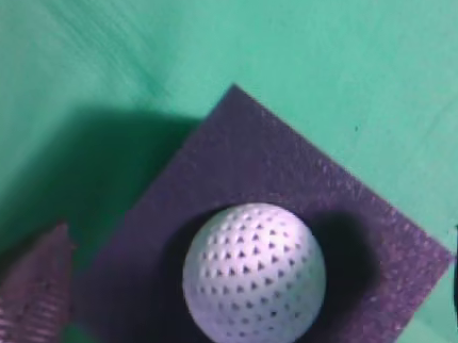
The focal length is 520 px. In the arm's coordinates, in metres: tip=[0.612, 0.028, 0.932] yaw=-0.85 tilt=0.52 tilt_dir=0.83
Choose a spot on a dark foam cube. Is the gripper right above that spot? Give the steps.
Dark foam cube: pixel (367, 210)
Where the gripper would land: (262, 203)
Offset right in the image ≈ 0.032 m
Offset up in the image ≈ -0.003 m
Image right, in the arm's axes = (cos(yaw), sin(yaw)) = (cos(-0.85), sin(-0.85)) = (0.660, -0.751)
Image up, in the arm's axes = (-sin(yaw), cos(yaw)) = (0.751, 0.660)
Move = offset right · image right + offset up · image up = 0.032 · (0.660, -0.751) + (-0.003) · (0.751, 0.660) = (0.019, -0.026) m
New position = tip + move = (0.612, 0.028) + (0.019, -0.026) = (0.631, 0.002) m
Distance to move = √(0.019² + (-0.026)²) = 0.032 m
Lined up (within 0.02 m)? 0.032 ≥ 0.02, so no
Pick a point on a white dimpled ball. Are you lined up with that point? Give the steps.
White dimpled ball: pixel (252, 278)
Where the gripper would land: (262, 203)
Offset right in the image ≈ -0.002 m
Offset up in the image ≈ -0.019 m
Image right, in the arm's axes = (cos(yaw), sin(yaw)) = (cos(-0.85), sin(-0.85)) = (0.660, -0.751)
Image up, in the arm's axes = (-sin(yaw), cos(yaw)) = (0.751, 0.660)
Move = offset right · image right + offset up · image up = -0.002 · (0.660, -0.751) + (-0.019) · (0.751, 0.660) = (-0.016, -0.011) m
New position = tip + move = (0.612, 0.028) + (-0.016, -0.011) = (0.596, 0.017) m
Distance to move = √((-0.016)² + (-0.011)²) = 0.019 m
Lined up (within 0.02 m)? 0.019 < 0.02, so yes
